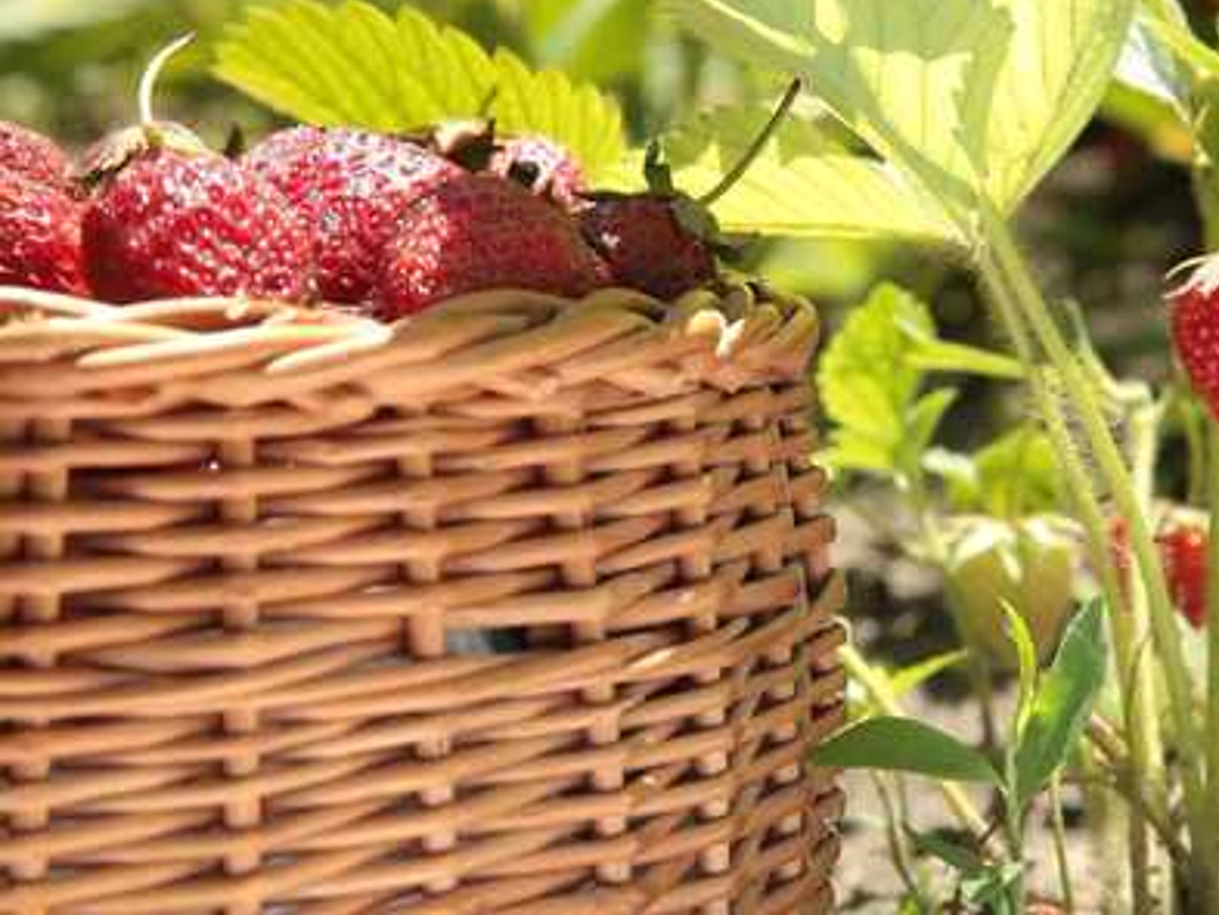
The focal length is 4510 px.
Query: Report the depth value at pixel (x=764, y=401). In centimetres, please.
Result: about 65.2 centimeters
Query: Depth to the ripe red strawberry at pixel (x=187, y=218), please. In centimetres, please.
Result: about 61.8 centimeters
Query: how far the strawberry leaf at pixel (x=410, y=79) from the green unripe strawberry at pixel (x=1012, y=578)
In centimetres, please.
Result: about 14.3 centimeters
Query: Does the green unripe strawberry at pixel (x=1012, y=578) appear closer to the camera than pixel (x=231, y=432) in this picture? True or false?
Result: false
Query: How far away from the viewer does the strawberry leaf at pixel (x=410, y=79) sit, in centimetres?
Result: about 74.1 centimeters
